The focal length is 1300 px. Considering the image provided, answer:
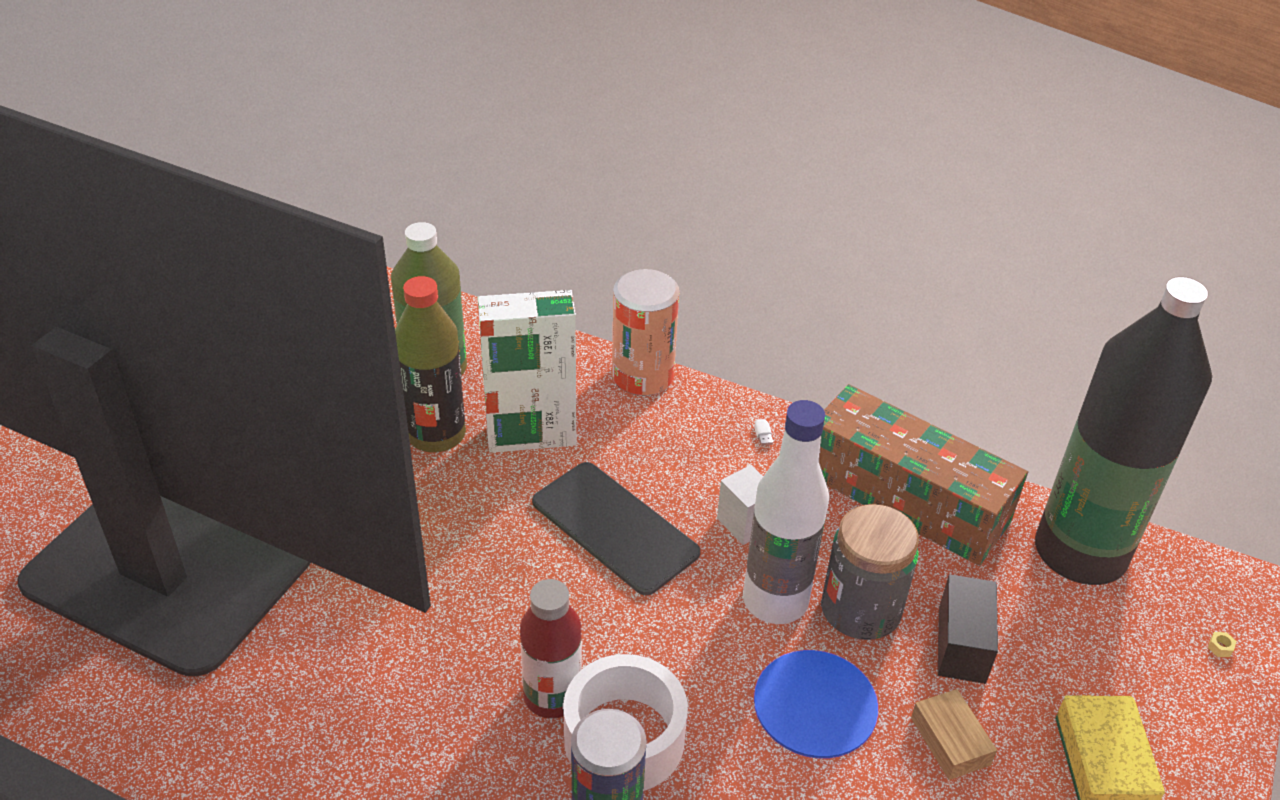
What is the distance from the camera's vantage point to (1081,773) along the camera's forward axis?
102.8 cm

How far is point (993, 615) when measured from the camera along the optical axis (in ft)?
3.635

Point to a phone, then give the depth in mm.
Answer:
[616,528], 1218 mm

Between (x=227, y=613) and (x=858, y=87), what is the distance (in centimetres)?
230.6

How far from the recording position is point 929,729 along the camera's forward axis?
1.058 meters

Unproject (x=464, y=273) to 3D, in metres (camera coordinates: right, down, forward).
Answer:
(-0.337, -0.243, 2.502)

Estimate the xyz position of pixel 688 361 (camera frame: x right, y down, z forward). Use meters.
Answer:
(0.087, -0.069, 2.337)

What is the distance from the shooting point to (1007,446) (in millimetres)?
2204

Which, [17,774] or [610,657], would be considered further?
[610,657]

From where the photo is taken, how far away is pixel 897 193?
9.001 ft

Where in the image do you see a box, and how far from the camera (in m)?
(919,473), 1.192 m

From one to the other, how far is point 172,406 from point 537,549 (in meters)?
0.365

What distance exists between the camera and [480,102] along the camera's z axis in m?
2.959

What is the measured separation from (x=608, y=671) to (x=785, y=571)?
6.80 inches

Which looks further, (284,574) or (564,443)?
(564,443)

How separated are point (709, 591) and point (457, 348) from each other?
329mm

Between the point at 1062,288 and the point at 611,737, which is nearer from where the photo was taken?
the point at 611,737

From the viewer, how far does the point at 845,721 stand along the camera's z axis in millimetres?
1078

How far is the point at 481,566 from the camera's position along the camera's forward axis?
1.191 metres
